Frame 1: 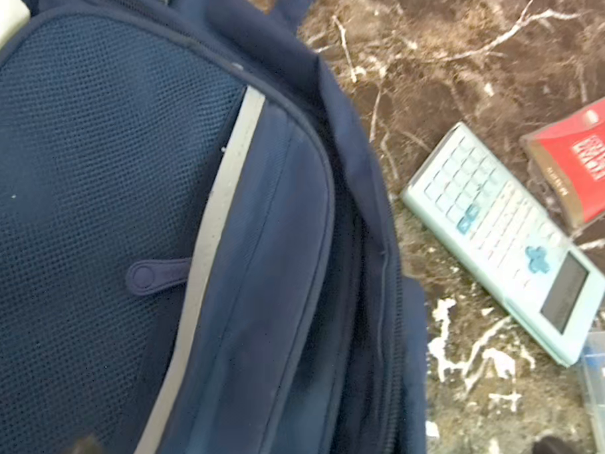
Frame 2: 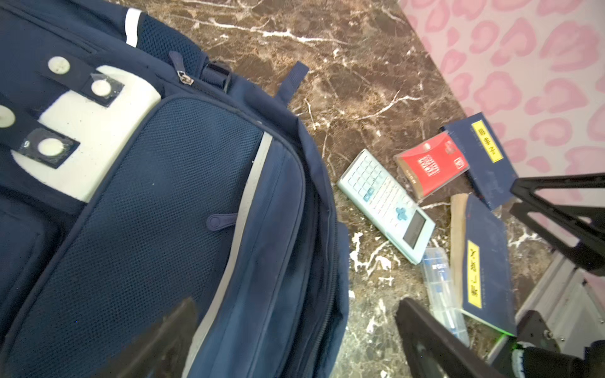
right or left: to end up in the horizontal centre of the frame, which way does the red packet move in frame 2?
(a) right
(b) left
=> b
